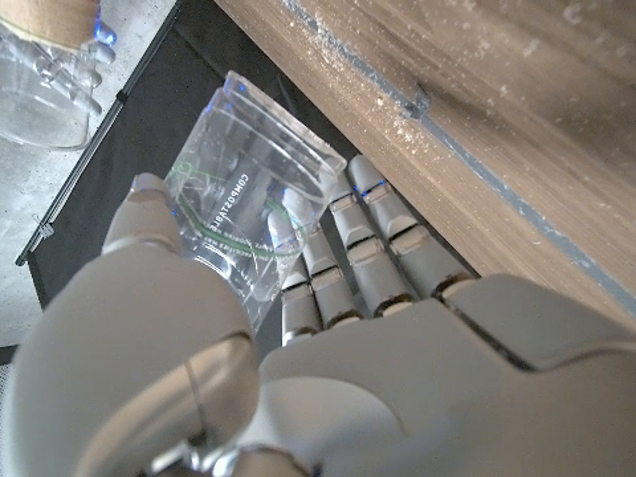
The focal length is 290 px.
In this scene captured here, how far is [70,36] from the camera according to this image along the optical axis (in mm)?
209

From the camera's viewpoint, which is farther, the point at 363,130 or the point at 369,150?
the point at 369,150

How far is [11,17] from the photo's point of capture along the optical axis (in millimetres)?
195

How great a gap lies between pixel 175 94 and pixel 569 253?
0.793 meters

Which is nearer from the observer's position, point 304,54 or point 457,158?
point 457,158

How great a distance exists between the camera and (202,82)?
0.678m

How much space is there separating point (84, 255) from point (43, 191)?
0.308 metres

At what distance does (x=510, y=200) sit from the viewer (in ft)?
0.661

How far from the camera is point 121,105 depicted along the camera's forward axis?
0.778 meters

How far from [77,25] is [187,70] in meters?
0.559

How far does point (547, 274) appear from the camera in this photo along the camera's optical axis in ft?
0.783

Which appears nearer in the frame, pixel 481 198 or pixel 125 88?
pixel 481 198

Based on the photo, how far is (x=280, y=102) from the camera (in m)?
0.595

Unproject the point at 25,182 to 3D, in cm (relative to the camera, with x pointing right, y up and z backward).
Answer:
(-87.7, 15.5, -81.7)

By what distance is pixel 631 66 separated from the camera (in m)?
0.089

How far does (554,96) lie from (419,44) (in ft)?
0.231

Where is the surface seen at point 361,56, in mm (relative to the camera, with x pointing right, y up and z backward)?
(31, 126, -229)
